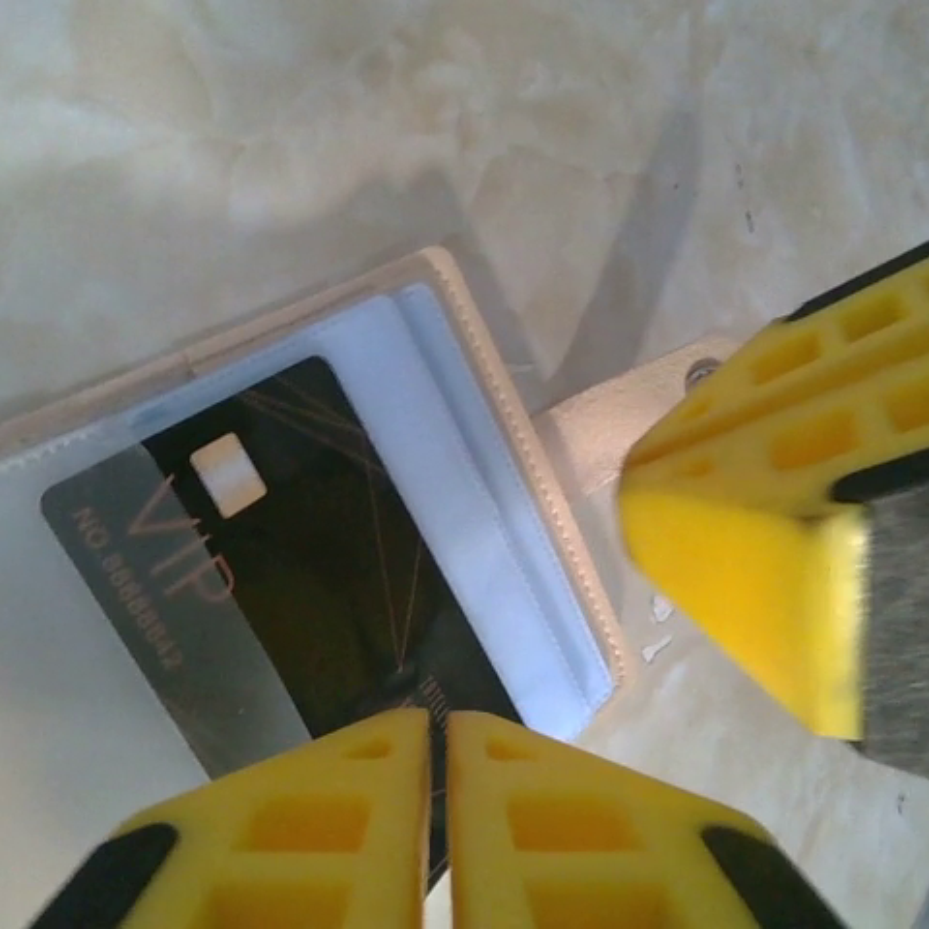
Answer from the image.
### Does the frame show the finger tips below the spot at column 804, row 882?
No.

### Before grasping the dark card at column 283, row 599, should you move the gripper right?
No.

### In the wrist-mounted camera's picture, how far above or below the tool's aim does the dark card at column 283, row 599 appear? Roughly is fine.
Up 2 millimeters.

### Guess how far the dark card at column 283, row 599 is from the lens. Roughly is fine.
118 millimeters.

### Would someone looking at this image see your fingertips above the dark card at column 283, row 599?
No.

